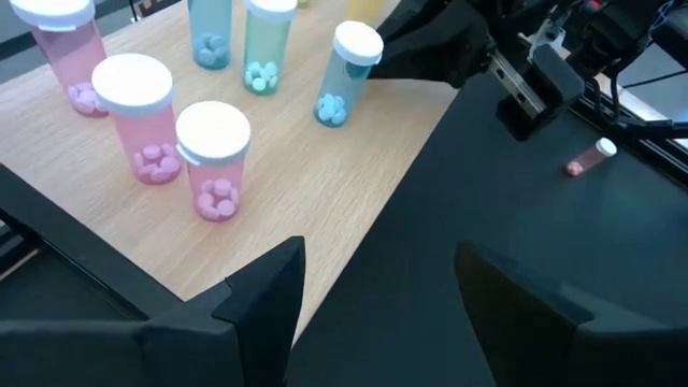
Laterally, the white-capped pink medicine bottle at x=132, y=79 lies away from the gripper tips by nine centimetres to the left.
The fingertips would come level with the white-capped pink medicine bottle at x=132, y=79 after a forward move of four centimetres.
